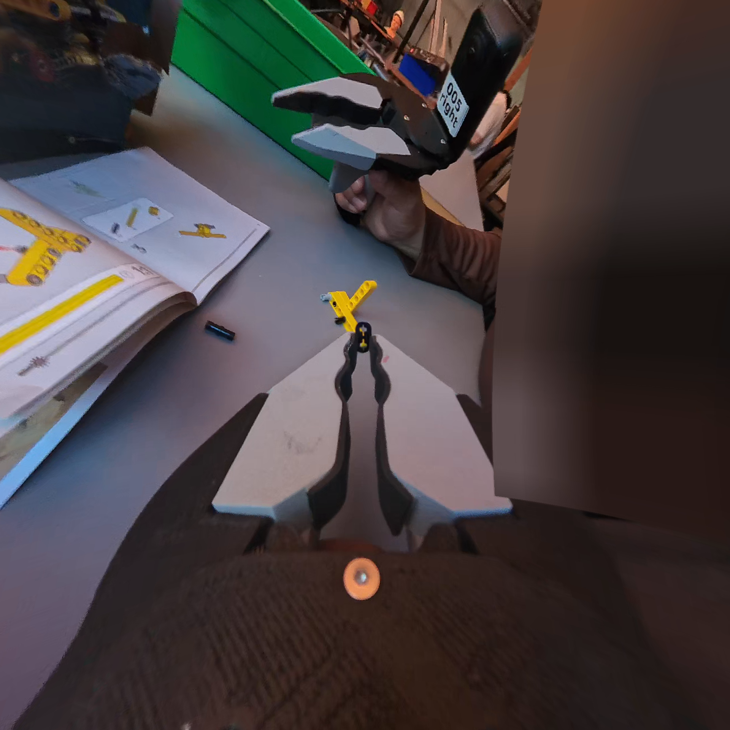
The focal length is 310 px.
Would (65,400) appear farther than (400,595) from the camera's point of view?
Yes

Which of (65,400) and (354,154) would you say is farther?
(354,154)

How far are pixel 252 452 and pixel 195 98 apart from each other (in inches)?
16.45

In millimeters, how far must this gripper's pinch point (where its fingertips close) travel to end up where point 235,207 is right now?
186

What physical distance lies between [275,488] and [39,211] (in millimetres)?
150

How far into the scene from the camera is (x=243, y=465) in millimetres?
73

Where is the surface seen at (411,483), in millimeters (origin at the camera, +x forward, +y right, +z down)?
(69, 10, 27)

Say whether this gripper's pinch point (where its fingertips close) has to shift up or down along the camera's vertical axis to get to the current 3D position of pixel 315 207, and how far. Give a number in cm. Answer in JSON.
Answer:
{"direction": "up", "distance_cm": 16.0}

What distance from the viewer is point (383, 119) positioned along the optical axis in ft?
0.91

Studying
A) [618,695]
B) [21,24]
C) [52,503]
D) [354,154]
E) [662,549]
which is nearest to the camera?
[618,695]

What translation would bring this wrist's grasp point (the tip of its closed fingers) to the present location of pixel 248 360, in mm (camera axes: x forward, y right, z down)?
(30, -69, 12)

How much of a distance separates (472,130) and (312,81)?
18.0 cm

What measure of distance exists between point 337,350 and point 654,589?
0.24 metres

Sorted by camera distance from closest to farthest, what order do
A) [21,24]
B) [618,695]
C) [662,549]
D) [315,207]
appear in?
[618,695] < [21,24] < [662,549] < [315,207]

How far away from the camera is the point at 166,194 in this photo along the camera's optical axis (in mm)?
216

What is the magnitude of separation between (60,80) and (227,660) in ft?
0.86

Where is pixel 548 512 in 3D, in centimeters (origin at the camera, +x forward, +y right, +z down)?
(6.4, 3.8, 3.1)

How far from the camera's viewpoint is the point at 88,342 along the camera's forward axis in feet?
0.33

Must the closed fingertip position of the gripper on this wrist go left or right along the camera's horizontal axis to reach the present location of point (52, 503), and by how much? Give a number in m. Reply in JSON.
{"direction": "left", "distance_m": 0.108}

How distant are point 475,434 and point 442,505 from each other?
24mm

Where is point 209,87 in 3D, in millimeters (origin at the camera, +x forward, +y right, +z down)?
(343, -174, -310)

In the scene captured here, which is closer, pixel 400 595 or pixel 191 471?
pixel 400 595

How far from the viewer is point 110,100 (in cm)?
18.5

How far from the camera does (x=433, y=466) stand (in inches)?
2.87

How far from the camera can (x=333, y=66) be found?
31.1 cm

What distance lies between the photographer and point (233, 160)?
0.30 m

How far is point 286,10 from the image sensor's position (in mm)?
423
